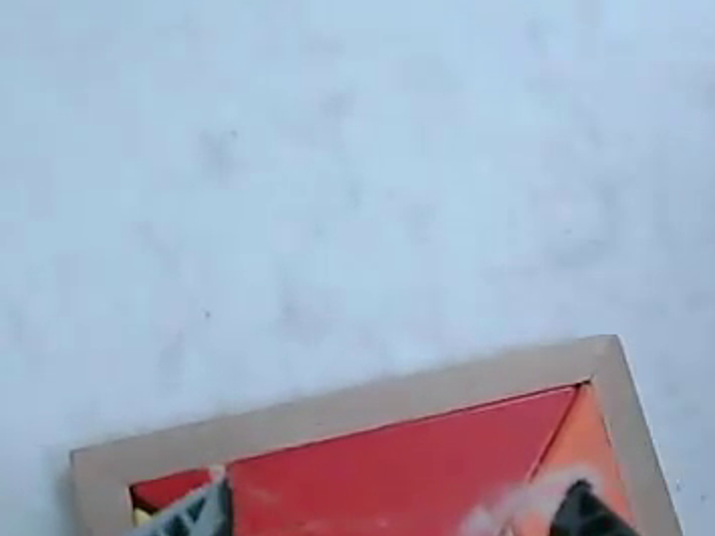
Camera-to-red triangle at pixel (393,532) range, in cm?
17.2
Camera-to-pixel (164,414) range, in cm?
17.6
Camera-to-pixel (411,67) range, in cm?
20.7
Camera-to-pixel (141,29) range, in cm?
19.6
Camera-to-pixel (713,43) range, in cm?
22.2
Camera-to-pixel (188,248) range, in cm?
18.6
